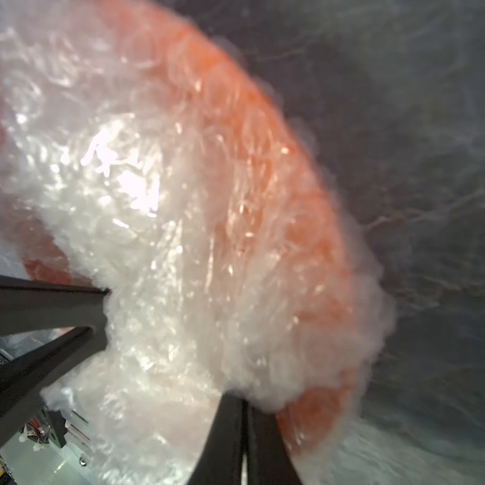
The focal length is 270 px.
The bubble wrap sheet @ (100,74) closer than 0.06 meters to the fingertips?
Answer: no
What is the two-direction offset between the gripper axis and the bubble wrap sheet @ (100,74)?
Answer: left 0.031 meters, then up 0.091 meters
